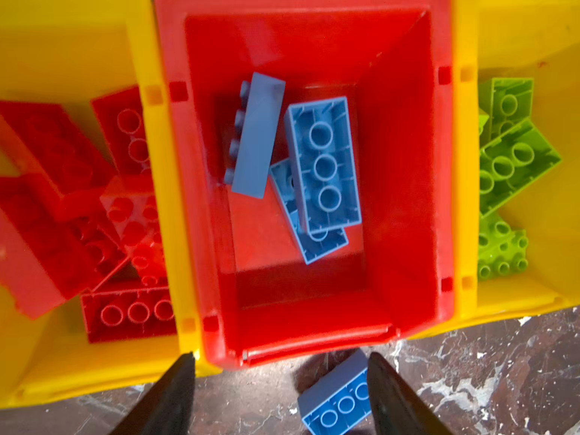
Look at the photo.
distance camera to the red container at (x=405, y=175): 5.4 inches
lateral and vertical TCP move to the red container at (x=405, y=175): right: 2.7 inches; up: 1.9 inches
